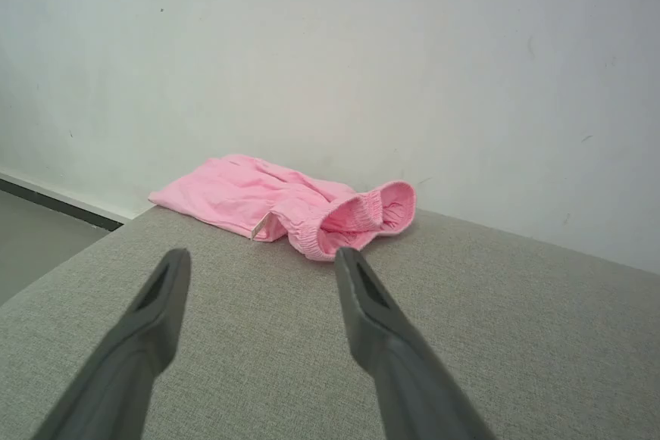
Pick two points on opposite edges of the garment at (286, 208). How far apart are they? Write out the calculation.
Physical span ≈ 31.7 cm
Edge pixels: (163, 188), (404, 228)
Apparent span = √((404 - 163)² + (228 - 188)²) = 244 px
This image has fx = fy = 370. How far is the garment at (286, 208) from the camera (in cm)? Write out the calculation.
Depth = focal length × physical span / apparent span = 370 × 31.7 / 244 = 48.1 cm
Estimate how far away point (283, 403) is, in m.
0.26
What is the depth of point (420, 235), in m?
0.44
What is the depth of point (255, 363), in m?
0.28
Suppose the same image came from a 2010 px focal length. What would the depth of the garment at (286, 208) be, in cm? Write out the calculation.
Depth = focal length × physical span / apparent span = 2010 × 31.7 / 244 = 261.1 cm
